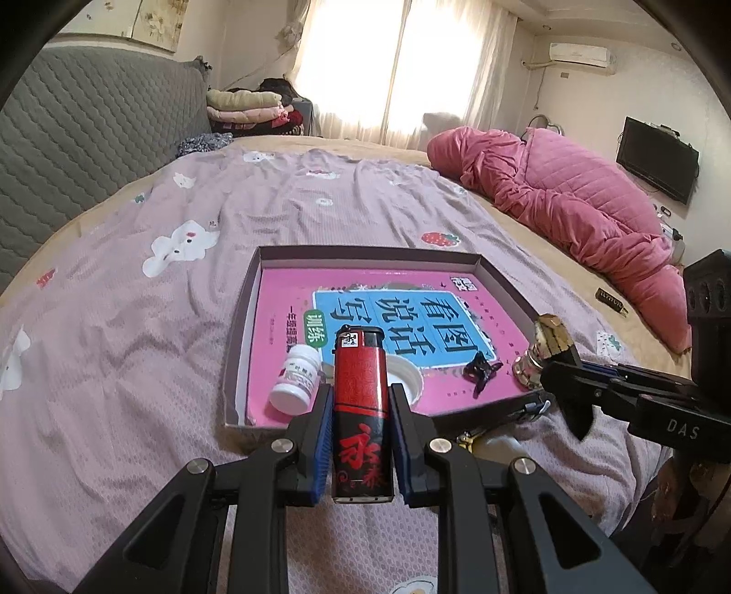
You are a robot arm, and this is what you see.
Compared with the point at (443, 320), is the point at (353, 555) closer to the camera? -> yes
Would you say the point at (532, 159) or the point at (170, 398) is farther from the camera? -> the point at (532, 159)
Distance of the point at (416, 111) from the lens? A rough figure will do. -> about 221 centimetres
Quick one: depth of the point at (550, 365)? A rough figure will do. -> about 14 centimetres
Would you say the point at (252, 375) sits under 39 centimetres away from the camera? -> yes
